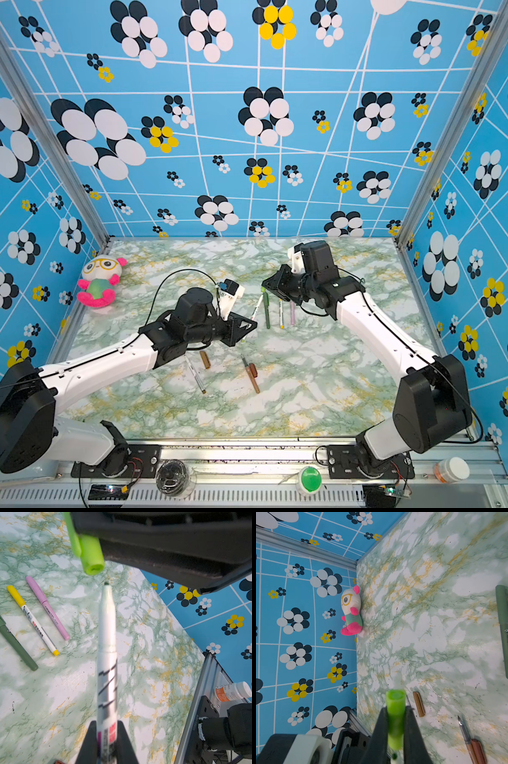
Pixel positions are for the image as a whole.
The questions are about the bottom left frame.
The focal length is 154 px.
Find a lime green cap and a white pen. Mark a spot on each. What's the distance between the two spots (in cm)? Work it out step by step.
Lime green cap: pixel (90, 552), depth ≈ 7.2 cm
White pen: pixel (107, 655), depth ≈ 7.0 cm
Difference in the image plane ≈ 4.5 cm
Depth difference = 7.2 − 7.0 = 0.2 cm
Distance = √(difference in the image plane² + depth difference²) = √(4.5² + 0.2²) = 4.5 cm
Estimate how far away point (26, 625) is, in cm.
26.8
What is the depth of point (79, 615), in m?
0.339
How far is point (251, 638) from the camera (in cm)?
51.4
